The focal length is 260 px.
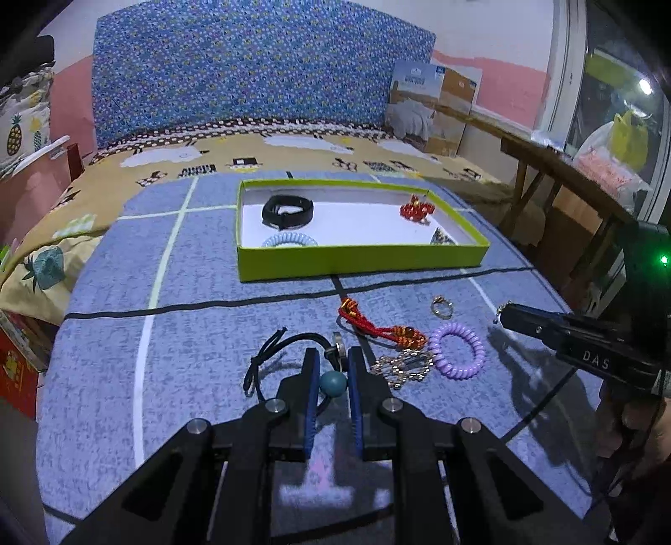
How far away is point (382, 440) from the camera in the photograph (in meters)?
0.063

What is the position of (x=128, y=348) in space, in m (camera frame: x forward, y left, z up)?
(0.136, 0.143, -0.042)

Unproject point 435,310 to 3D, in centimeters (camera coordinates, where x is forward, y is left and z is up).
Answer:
(21.4, -9.1, -2.0)

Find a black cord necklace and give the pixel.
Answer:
(268,360)

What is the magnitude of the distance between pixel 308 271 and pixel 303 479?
0.157m

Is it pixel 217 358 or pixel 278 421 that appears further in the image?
pixel 217 358

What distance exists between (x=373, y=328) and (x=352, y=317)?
0.66 inches

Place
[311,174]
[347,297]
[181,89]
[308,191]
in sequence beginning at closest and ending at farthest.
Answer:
[347,297], [308,191], [311,174], [181,89]

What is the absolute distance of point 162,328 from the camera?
0.156 m

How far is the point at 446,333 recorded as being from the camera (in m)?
0.195

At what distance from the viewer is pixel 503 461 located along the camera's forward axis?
0.044 meters

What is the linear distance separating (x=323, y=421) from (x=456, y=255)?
21.6 cm

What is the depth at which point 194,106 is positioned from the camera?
0.906m

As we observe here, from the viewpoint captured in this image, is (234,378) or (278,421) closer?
(278,421)

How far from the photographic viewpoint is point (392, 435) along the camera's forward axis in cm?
6.5

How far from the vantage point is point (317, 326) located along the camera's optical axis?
0.184 m

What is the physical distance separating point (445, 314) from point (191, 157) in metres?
0.817

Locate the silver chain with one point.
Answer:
(404, 364)

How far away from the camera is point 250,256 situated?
0.623 ft
